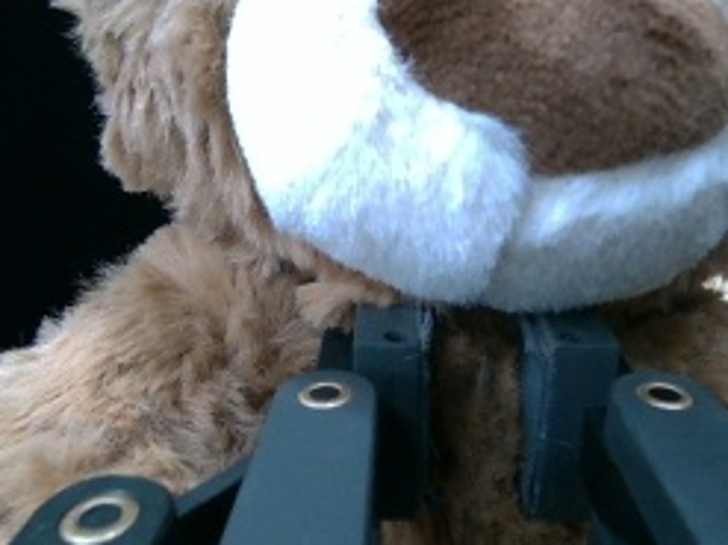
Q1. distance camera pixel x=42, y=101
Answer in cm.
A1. 121.2

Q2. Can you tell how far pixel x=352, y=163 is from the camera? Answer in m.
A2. 0.076

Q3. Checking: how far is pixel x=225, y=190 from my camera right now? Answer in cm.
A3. 9.3

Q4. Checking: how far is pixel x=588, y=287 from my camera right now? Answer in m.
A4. 0.083

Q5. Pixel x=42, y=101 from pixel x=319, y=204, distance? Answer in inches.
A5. 51.6

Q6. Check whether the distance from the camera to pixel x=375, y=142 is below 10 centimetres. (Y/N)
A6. Y

